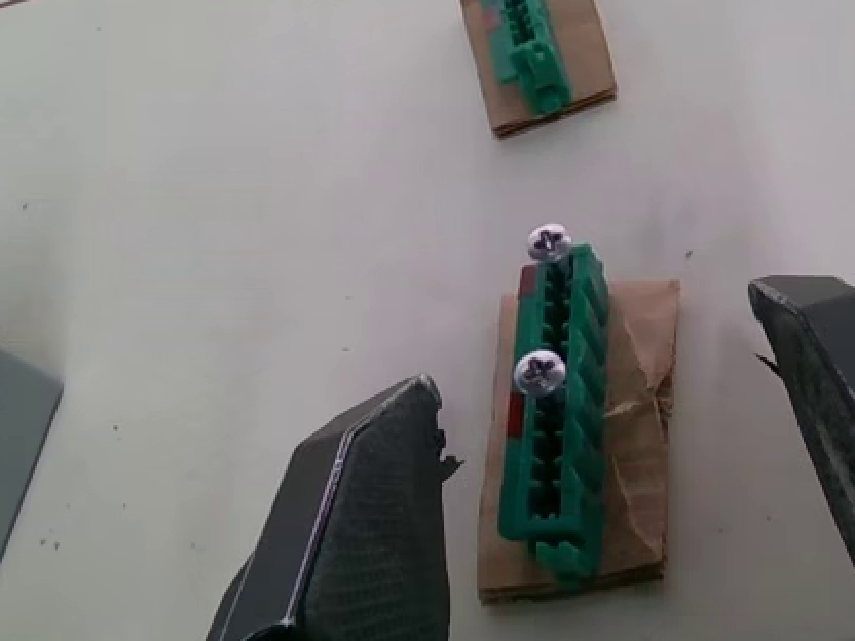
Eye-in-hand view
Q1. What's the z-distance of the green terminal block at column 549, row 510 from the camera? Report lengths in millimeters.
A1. Maybe 90 millimeters.

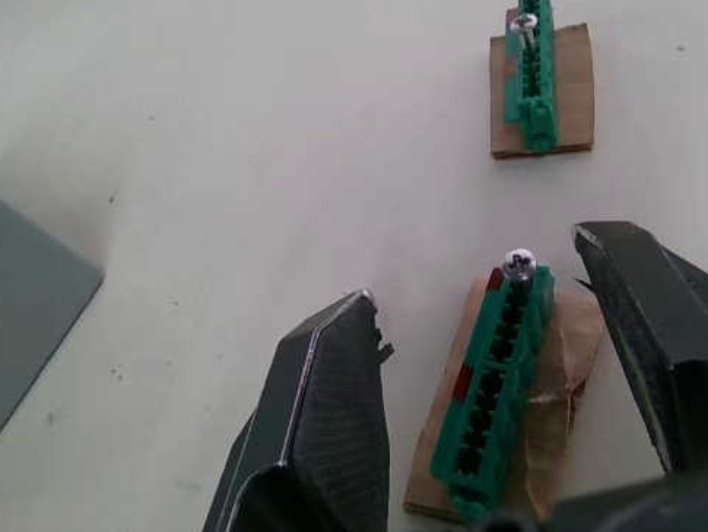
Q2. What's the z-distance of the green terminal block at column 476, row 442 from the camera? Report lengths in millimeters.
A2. Maybe 95 millimeters.

